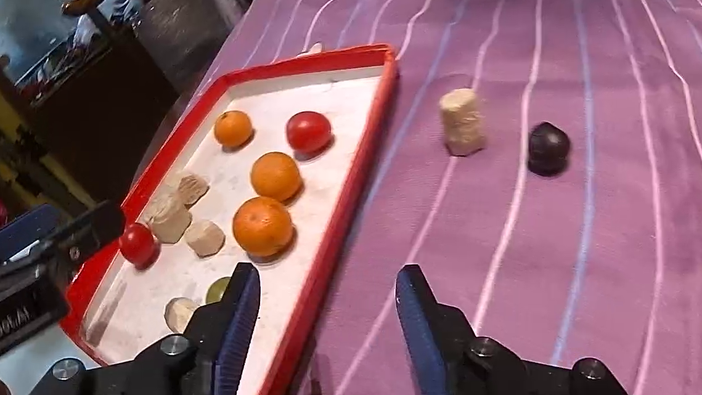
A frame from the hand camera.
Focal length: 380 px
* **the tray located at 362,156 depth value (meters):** 0.22
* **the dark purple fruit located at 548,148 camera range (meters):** 0.18
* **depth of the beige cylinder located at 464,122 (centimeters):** 21
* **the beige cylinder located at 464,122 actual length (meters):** 0.04
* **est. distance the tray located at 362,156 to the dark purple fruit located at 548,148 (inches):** 4
